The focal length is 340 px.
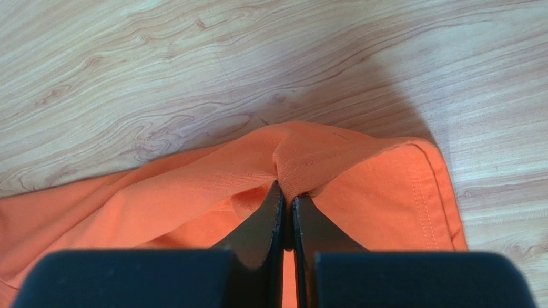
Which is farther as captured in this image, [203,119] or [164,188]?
[203,119]

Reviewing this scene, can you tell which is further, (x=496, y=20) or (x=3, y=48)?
(x=3, y=48)

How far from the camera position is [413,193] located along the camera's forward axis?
25.2cm

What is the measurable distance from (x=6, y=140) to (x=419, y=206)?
1.381ft

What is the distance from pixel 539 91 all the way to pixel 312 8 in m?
0.159

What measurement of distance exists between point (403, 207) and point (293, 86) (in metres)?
0.126

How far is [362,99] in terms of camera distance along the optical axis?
24.3cm

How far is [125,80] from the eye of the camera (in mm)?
302

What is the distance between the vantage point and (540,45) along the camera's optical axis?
7.75 inches

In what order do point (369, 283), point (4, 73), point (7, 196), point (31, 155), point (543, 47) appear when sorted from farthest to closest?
point (7, 196), point (31, 155), point (4, 73), point (543, 47), point (369, 283)

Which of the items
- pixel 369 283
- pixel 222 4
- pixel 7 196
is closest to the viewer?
pixel 369 283

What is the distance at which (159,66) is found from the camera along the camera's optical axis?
0.939 ft

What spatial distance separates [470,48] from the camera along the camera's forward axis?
0.687ft

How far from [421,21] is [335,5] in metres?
0.058

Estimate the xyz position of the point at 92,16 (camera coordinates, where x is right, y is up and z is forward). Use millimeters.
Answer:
(-153, 116, 289)

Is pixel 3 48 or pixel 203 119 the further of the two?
pixel 3 48

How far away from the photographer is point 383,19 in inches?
8.65

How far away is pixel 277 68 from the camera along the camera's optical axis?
25.5cm

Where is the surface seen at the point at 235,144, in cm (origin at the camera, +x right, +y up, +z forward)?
(-3.0, 0.8, 27.2)

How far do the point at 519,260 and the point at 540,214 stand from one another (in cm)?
4.2

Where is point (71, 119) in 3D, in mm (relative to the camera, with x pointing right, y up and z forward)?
(-197, 34, 339)

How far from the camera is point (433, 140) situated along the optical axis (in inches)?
9.37
